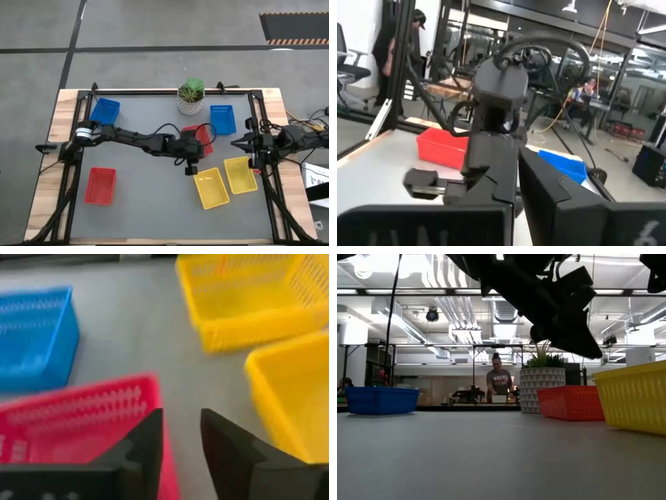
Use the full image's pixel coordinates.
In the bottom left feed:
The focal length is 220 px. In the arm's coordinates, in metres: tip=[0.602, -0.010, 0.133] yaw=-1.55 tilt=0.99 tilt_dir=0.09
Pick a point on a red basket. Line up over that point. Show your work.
Red basket: at (71, 427)
Where the gripper would land: (188, 472)
Error right in the picture ≈ -0.114 m
Error up in the picture ≈ 0.044 m
Picture right, in the arm's axes = (cos(yaw), sin(yaw)) = (cos(-1.55), sin(-1.55)) = (0.021, -1.000)
Picture up, in the arm's axes = (-sin(yaw), cos(yaw)) = (1.000, 0.021)
Move = error right × picture right + error up × picture up = -0.114 × (0.021, -1.000) + 0.044 × (1.000, 0.021) = (0.042, 0.115) m
New position = tip + move = (0.602, -0.010) + (0.042, 0.115) = (0.644, 0.105) m
Length of the move = √(0.042² + 0.115²) = 0.122 m
Lined up before moving (within 0.02 m)? 0.122 ≥ 0.02, so no
